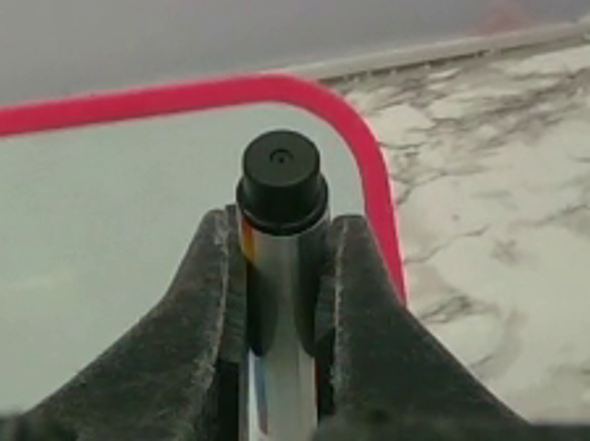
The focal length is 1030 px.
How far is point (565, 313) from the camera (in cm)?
47.1
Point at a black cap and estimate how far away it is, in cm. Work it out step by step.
Position in the image: (279, 192)
Endpoints: (281, 132), (281, 232)
Apparent size = 232 - 132 = 100 px
Actual size ≈ 1.1 cm
Distance = focal length * actual size / apparent size = 1030 * 1.1 / 100 = 11.3 cm
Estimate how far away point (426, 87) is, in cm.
62.6
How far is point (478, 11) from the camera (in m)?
0.672
